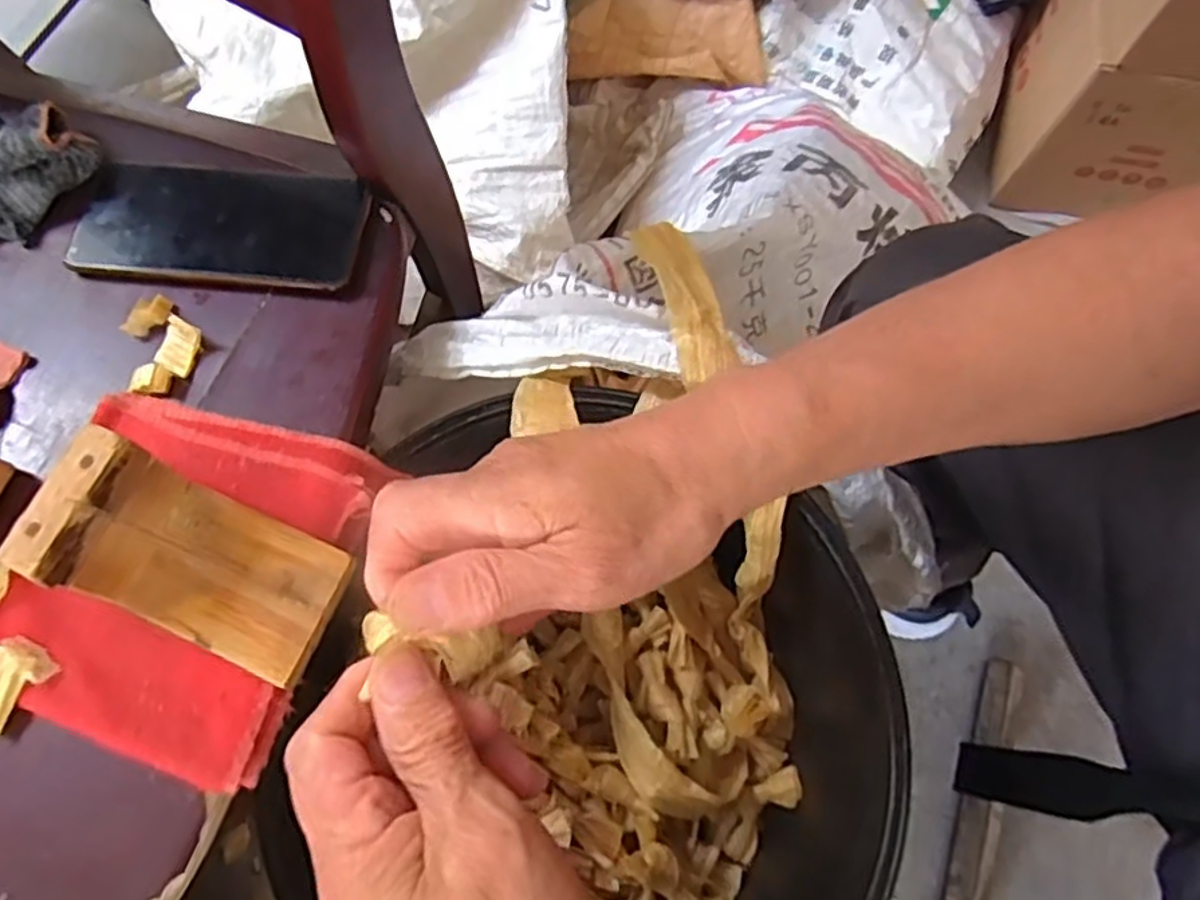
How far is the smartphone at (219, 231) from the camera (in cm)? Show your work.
Edges: (80, 217), (362, 238)
Physical size parallel to the image plane ≈ 16.5 cm
Size in the image = √((362 - 80)² + (238 - 217)²) = 283 px
Focal length ≈ 770 px
Distance from the camera = focal length · physical size / size in the image = 770 · 16.5 / 283 = 44.9 cm
